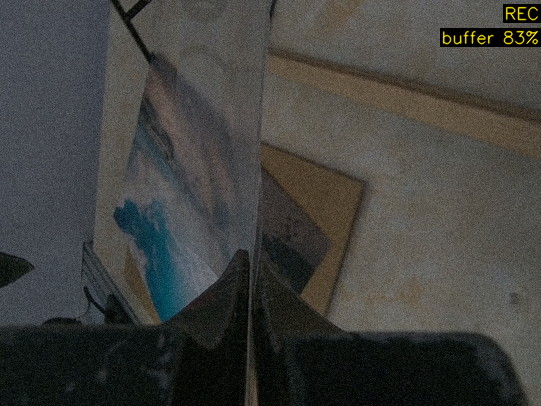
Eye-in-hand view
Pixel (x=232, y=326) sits 75 millimeters from the camera.
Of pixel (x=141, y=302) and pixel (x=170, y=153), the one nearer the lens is pixel (x=170, y=153).
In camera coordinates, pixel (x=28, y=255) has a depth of 753 millimeters.
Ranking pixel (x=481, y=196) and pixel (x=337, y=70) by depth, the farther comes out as pixel (x=337, y=70).
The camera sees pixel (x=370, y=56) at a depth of 250 millimeters.
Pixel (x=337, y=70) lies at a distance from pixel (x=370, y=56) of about 23 millimeters.
